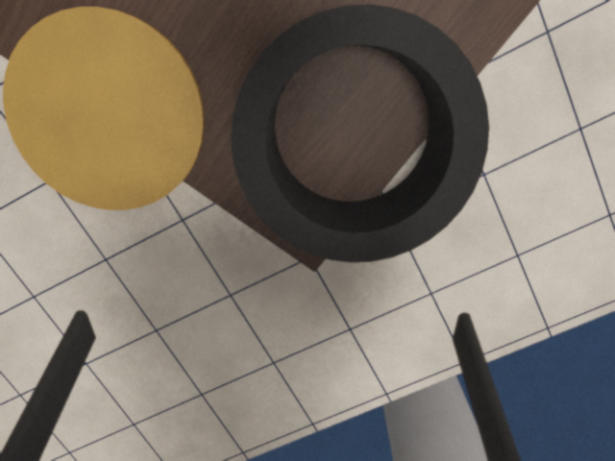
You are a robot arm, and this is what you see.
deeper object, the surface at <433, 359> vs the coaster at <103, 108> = surface at <433, 359>
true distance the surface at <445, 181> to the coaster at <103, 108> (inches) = 6.5
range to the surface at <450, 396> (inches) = 19.9
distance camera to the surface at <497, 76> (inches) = 9.4
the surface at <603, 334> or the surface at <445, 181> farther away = surface at <603, 334>
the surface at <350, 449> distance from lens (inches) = 49.8
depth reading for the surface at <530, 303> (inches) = 11.0
